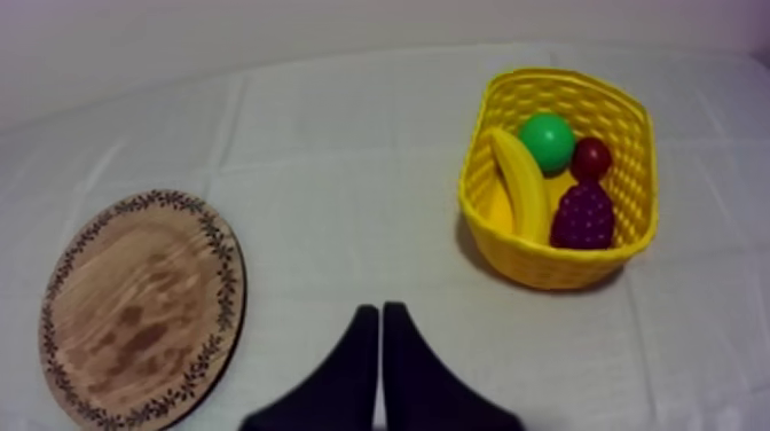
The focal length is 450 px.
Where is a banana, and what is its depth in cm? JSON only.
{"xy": [525, 181], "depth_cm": 43.9}
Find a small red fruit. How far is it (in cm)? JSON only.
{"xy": [591, 157], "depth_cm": 45.6}
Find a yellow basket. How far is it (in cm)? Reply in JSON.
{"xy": [605, 116], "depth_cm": 45.1}
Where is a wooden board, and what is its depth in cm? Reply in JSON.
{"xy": [142, 312], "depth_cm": 43.3}
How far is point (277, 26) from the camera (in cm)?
59.3
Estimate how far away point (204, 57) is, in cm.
61.9
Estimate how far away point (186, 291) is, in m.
0.44
